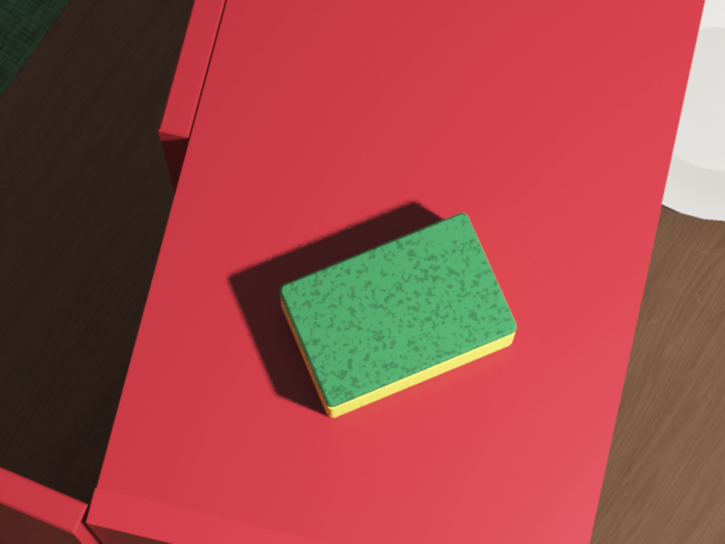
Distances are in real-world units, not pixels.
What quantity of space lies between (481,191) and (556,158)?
37mm

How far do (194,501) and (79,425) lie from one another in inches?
26.29

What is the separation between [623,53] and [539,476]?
197mm

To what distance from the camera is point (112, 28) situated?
1.712 meters

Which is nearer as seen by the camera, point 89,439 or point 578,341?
point 578,341

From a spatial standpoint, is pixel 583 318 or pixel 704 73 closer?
pixel 583 318

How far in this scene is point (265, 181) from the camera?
1.019 meters

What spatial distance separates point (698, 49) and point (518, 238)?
28.80 inches

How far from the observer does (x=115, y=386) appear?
164.6cm

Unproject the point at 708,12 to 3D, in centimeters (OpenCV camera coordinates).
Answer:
(25.7, -19.3, 170.9)

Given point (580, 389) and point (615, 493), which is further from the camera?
point (615, 493)

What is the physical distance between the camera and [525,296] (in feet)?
3.304

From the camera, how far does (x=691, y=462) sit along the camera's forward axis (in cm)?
163.6

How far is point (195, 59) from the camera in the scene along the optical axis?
1.033 meters

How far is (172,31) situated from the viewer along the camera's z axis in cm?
171.1

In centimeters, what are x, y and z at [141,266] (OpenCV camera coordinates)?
(-16.0, -0.4, 166.8)

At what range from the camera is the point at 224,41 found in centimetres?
103.5

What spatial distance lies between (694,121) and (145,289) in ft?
1.384

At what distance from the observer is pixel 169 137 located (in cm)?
103.1

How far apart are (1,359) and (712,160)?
53.8 cm

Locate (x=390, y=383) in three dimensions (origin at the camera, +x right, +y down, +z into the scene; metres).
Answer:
(0.012, 0.047, 0.970)
